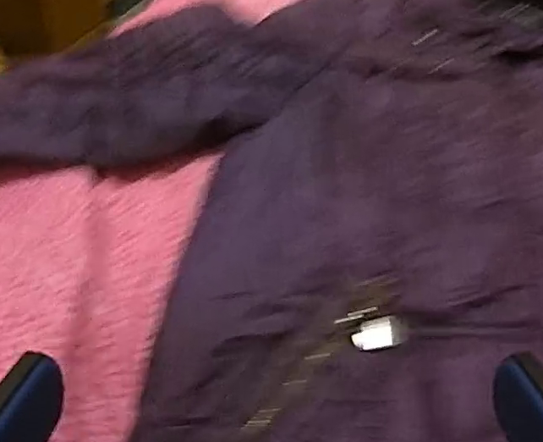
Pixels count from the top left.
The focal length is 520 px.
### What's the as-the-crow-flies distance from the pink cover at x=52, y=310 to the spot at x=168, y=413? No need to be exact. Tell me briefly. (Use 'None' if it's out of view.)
Close to 77 mm.

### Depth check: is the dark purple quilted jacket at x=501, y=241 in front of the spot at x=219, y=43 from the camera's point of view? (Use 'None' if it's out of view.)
yes

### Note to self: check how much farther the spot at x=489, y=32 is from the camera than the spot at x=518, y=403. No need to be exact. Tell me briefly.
The spot at x=489, y=32 is 283 mm farther back.

